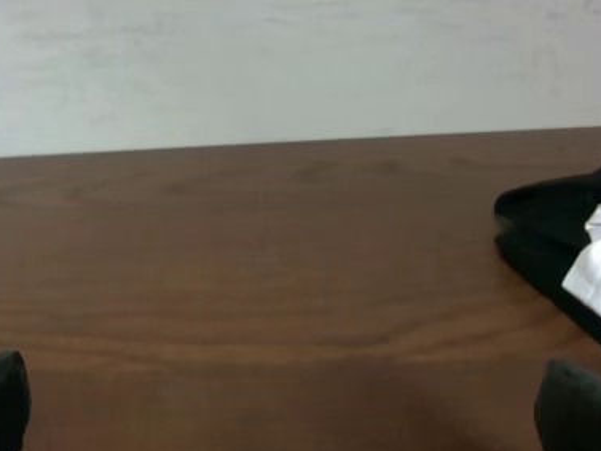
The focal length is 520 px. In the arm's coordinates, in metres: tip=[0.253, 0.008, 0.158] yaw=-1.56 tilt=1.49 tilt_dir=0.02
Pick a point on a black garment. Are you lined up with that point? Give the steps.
Black garment: pixel (544, 211)
Where the gripper would land, going straight down: below the image
Error right in the image ≈ 0.179 m
Error up in the image ≈ 0.269 m
Image right, in the arm's axes = (cos(yaw), sin(yaw)) = (cos(-1.56), sin(-1.56)) = (0.011, -1.000)
Image up, in the arm's axes = (-sin(yaw), cos(yaw)) = (1.000, 0.011)
Move = error right × image right + error up × image up = 0.179 × (0.011, -1.000) + 0.269 × (1.000, 0.011) = (0.271, -0.176) m
Target = tip + move = (0.253, 0.008) + (0.271, -0.176) = (0.524, -0.168) m
Length of the move = √(0.271² + (-0.176)²) = 0.323 m
Lined up (within 0.02 m)? 0.323 ≥ 0.02, so no
